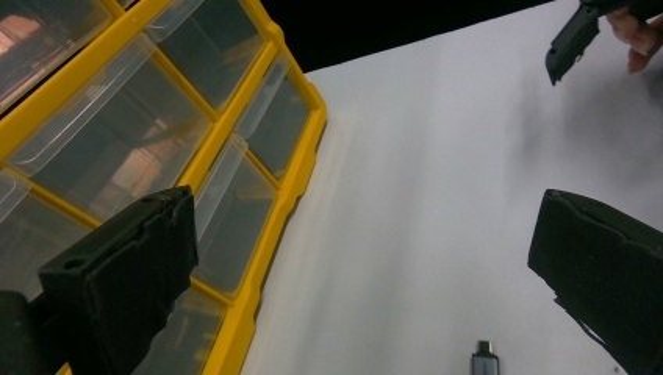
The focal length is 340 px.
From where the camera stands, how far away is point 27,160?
0.165 meters

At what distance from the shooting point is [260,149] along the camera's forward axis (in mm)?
322

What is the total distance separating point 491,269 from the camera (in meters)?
0.228

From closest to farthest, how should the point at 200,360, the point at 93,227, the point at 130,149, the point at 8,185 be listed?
1. the point at 8,185
2. the point at 93,227
3. the point at 130,149
4. the point at 200,360

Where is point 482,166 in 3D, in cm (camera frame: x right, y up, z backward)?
(12.5, 1.8, -28.2)

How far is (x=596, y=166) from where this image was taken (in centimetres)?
23.9

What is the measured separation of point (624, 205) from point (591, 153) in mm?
47

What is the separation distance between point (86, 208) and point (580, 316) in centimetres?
23.0

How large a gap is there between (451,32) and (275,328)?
394 mm

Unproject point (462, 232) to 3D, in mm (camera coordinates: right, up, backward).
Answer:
(98, -33, -254)

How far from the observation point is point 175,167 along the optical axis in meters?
0.246

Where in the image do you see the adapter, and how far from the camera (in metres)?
[483, 360], 0.193 metres

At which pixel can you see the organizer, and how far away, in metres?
(227, 117), 0.285 metres

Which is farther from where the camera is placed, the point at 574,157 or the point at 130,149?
the point at 574,157

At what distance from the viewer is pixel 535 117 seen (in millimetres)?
287

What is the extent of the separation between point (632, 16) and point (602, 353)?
0.631 feet

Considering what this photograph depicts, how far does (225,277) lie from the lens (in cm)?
27.4

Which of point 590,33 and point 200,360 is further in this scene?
point 200,360

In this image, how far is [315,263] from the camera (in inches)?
11.72
